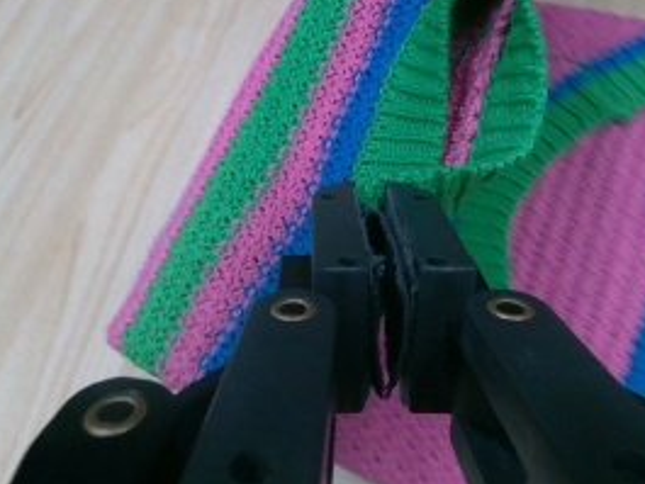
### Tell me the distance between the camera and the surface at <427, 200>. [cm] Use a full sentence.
From where the picture was taken, the surface at <427, 200> is about 10.2 centimetres away.

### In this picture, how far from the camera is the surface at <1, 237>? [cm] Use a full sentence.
The camera is separated from the surface at <1, 237> by 21.3 centimetres.

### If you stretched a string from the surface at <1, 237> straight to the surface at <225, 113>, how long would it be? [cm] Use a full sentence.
The surface at <1, 237> and the surface at <225, 113> sit about 10.3 centimetres from each other.

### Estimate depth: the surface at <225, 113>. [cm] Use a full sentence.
The distance from the camera to the surface at <225, 113> is 21.0 centimetres.

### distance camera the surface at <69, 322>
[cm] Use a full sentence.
Along the camera's viewing axis, the surface at <69, 322> is 18.9 centimetres out.

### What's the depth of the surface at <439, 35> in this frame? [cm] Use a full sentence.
From the lens, the surface at <439, 35> is about 12.8 centimetres away.

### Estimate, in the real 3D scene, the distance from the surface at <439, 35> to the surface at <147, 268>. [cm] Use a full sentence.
Measured point to point, the surface at <439, 35> and the surface at <147, 268> are 12.3 centimetres apart.

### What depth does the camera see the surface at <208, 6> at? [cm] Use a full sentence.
The surface at <208, 6> is at a depth of 23.8 centimetres.

